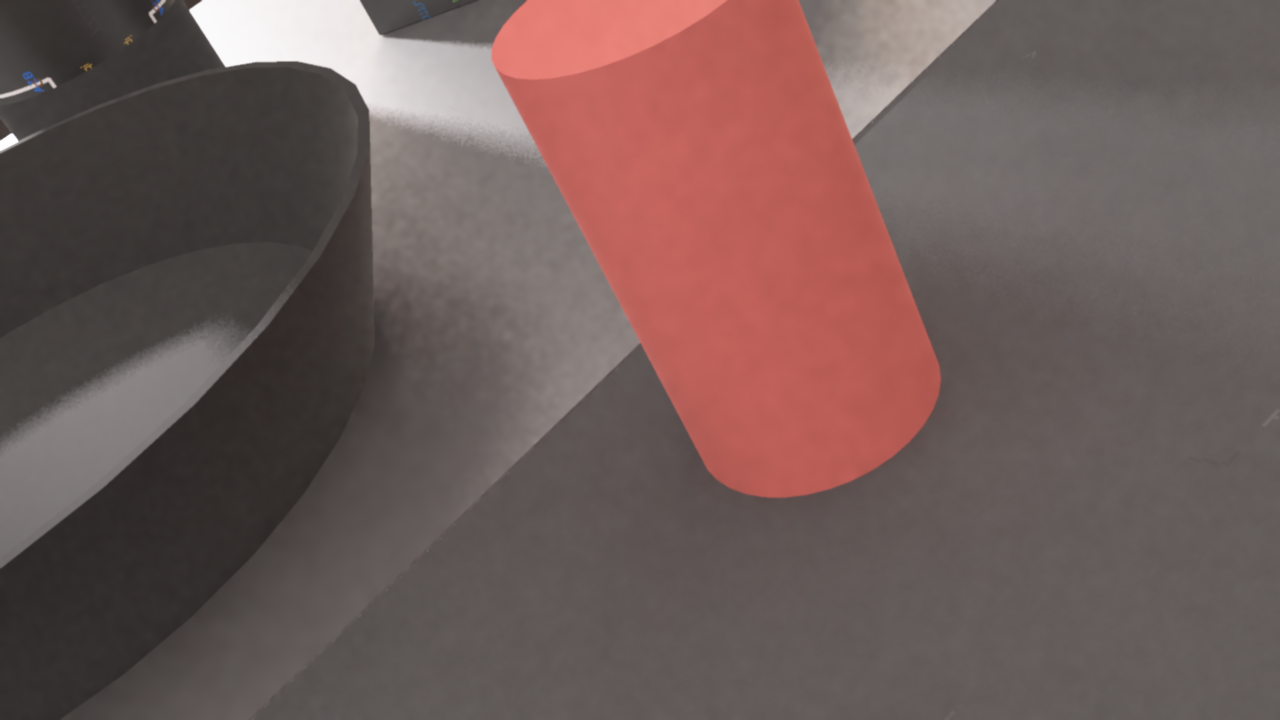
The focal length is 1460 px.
The distance separating the cylinder located at 730,228 and pixel 683,380 is roughly three centimetres.
The distance separating pixel 436,535 and pixel 265,205 is roughly sixteen centimetres.
The distance separating pixel 513,3 and pixel 77,437 is roughly twenty-one centimetres.
